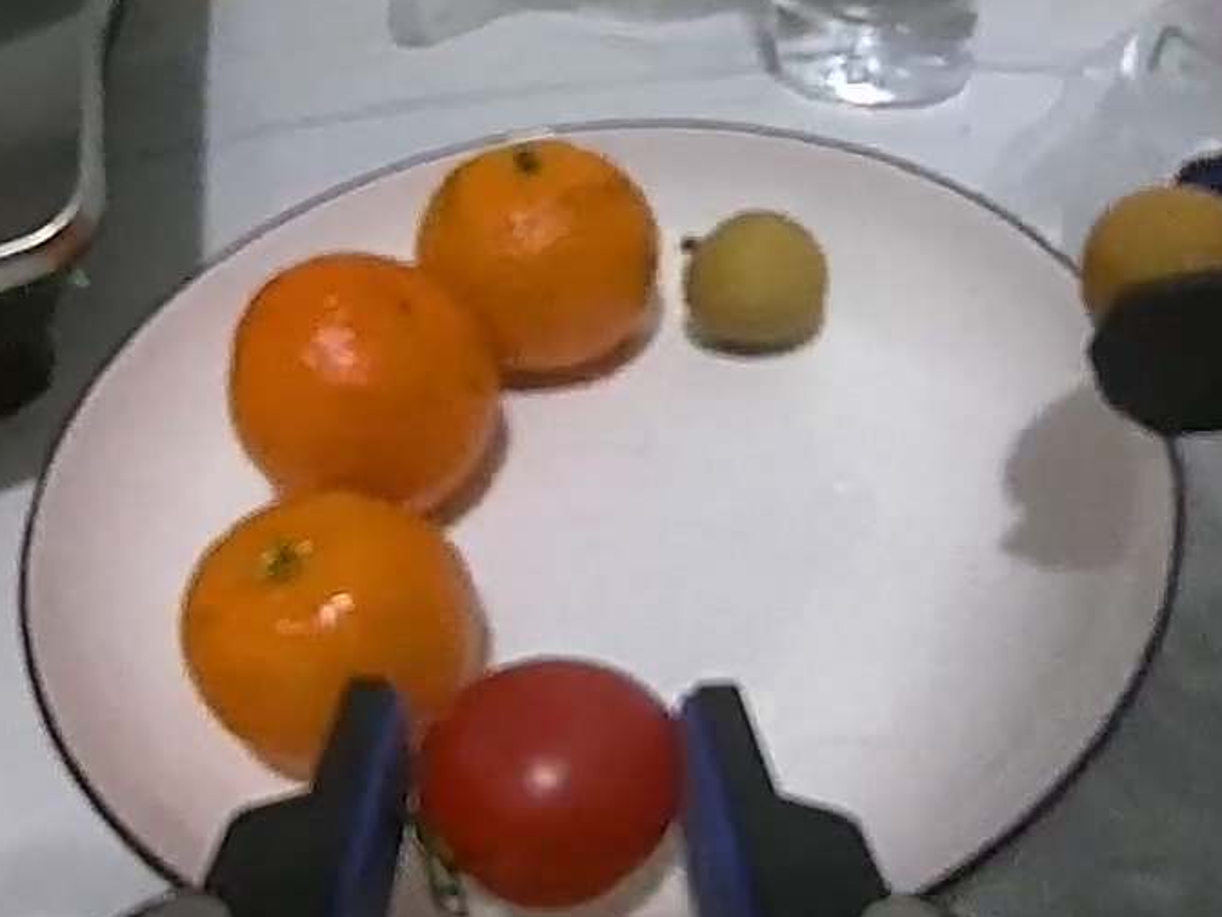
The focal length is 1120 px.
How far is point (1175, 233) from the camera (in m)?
0.117
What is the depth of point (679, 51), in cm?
33.1
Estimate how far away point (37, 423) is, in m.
0.240
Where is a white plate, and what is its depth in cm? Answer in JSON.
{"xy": [910, 534], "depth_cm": 16.9}
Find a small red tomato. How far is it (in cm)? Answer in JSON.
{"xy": [546, 788], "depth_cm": 10.5}
